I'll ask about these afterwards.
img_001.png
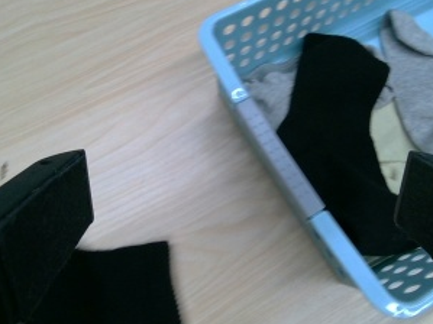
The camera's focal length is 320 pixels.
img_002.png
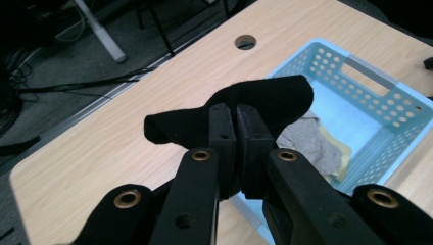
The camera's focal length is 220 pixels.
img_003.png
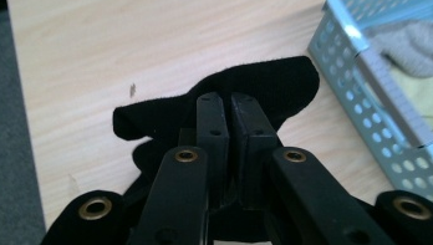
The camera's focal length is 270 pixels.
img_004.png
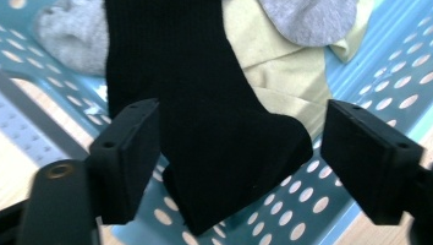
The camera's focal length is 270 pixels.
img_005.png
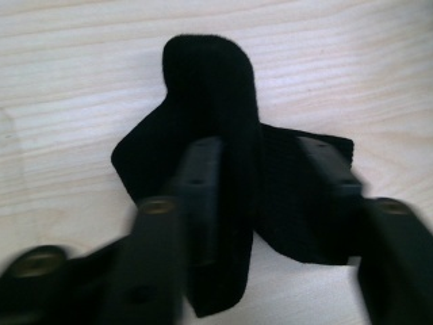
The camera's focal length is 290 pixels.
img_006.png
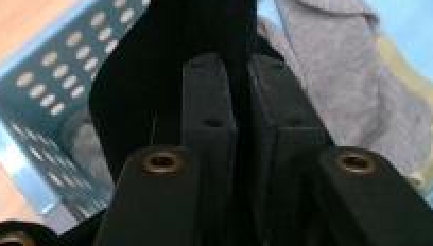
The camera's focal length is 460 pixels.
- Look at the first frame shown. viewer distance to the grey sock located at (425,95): 26.0cm.
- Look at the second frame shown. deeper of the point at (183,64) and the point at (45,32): The point at (45,32).
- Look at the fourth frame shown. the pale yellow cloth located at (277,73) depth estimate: 17.7cm.
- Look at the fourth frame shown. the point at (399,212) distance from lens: 7.5cm.
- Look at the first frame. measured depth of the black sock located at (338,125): 25.6cm.
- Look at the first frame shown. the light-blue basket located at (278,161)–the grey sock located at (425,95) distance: 17.2cm.
